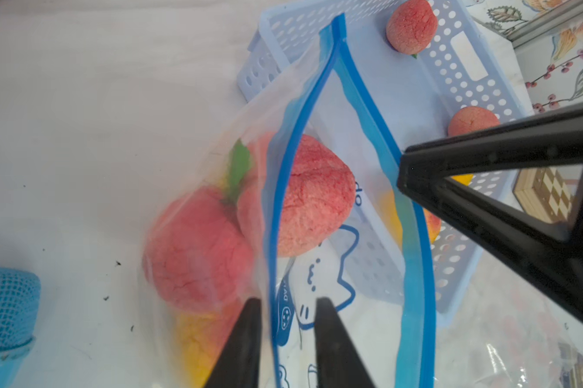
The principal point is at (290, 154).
1. If the gripper's fingertips are the origin and the axes are the camera's (x right, y down, z forward), what are the peach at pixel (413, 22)'s coordinates in centimeters?
[15.9, -20.4, 27.9]
